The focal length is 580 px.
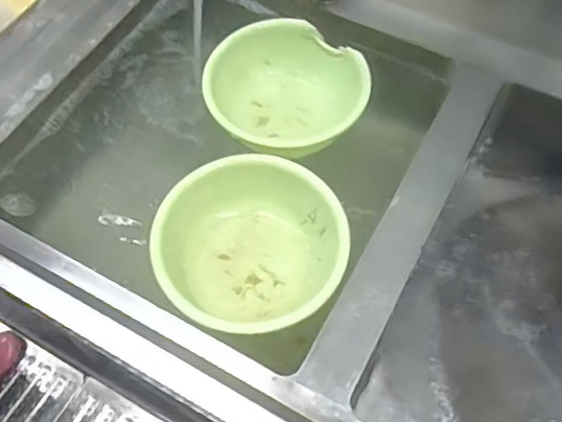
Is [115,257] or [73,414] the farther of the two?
[73,414]

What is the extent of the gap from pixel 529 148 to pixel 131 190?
26.22 inches

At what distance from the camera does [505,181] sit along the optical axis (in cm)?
99.4

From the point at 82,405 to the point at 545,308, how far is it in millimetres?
1090

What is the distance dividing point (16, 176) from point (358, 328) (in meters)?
0.53

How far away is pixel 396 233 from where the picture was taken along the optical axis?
0.71 m

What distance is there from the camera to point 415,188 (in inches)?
28.85

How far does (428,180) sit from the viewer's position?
2.426 feet

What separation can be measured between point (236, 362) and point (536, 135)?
672 mm

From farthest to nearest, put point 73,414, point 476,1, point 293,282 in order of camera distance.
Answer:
1. point 73,414
2. point 476,1
3. point 293,282

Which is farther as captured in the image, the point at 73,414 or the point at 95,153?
the point at 73,414

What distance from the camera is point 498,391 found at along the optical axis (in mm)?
760

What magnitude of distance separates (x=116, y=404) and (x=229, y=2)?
0.97 meters

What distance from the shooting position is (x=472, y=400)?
770 millimetres

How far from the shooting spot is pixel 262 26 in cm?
87.4

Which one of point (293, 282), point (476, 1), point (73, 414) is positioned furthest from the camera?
point (73, 414)

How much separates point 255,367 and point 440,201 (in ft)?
1.00

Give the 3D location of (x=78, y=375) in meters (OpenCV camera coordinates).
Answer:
(-0.502, 0.409, 1.450)

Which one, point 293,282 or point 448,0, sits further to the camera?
point 448,0

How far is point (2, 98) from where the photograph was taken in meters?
0.83

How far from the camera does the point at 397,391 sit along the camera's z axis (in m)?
0.84

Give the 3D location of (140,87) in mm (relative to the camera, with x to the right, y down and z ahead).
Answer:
(-221, -195, 921)

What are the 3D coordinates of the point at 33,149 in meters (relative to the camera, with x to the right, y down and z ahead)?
(-0.360, -0.089, 0.851)
